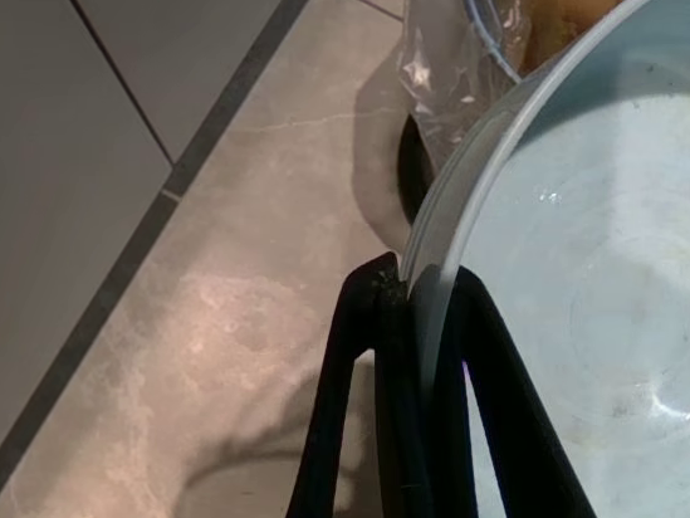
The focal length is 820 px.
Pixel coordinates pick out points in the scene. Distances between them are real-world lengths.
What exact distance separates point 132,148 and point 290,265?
0.209m

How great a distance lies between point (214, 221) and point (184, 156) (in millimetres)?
68

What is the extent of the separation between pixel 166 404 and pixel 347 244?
0.206 m

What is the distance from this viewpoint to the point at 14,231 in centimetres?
44.8

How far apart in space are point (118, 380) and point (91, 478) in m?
0.084

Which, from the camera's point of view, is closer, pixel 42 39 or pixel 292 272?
pixel 42 39

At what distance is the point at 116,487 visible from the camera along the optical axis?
661mm

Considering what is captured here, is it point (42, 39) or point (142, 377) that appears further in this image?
point (142, 377)

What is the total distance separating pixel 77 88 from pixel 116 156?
8.2 cm

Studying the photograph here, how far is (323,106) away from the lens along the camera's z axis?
2.479ft

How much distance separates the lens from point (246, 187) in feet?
2.399

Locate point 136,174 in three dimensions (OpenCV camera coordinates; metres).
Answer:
(-0.142, -0.056, 0.559)

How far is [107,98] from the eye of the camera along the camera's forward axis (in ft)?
1.554

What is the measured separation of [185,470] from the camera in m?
0.665

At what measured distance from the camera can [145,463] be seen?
0.666 m

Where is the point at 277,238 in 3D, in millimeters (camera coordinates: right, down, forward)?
(-60, -16, 716)

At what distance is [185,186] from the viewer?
728 millimetres

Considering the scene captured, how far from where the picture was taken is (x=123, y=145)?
0.524m

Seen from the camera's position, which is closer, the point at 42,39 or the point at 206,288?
the point at 42,39

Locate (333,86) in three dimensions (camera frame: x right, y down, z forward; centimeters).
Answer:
(-1.2, -15.5, 76.1)

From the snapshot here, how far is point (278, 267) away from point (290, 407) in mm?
122
